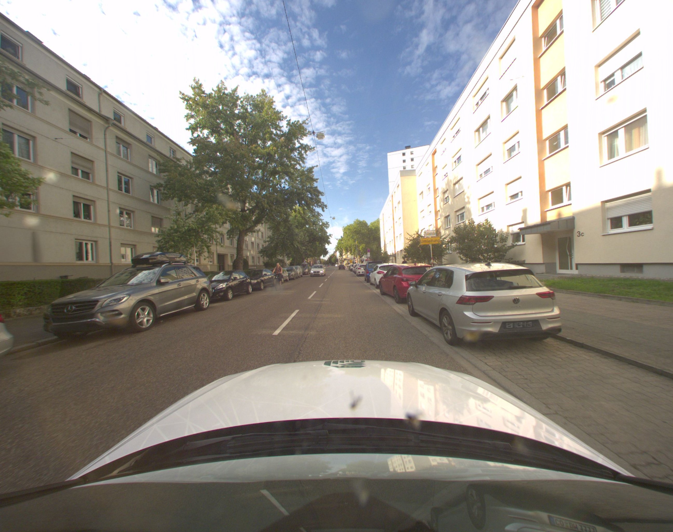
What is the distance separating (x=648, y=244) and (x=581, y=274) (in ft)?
8.49

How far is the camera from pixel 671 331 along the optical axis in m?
4.23

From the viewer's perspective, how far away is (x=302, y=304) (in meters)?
9.82

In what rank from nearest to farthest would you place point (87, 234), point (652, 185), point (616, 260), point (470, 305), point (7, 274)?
point (470, 305) < point (652, 185) < point (616, 260) < point (7, 274) < point (87, 234)

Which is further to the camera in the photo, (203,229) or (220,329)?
(203,229)

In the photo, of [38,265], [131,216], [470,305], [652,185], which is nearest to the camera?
[470,305]

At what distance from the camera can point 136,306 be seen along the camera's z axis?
6.23 metres

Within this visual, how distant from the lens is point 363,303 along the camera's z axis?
32.4 feet

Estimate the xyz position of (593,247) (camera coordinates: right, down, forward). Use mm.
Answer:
(10890, -729, 10856)

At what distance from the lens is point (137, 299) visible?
627 cm

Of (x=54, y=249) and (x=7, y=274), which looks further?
(x=54, y=249)

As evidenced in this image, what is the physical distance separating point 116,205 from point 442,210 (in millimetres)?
31594

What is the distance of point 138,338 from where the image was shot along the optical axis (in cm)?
586

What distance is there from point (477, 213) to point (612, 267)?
1158cm

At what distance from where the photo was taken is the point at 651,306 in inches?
237

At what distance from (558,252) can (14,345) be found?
19639 mm

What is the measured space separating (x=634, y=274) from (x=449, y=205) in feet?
63.5

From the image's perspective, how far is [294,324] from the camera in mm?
6662

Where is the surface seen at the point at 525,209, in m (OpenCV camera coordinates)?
(10.98, -3.24, 15.04)

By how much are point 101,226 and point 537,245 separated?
99.1ft

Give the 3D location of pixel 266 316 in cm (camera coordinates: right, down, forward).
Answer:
(-227, 156, 765)

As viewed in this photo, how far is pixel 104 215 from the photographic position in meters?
19.9

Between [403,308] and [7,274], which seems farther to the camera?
[7,274]
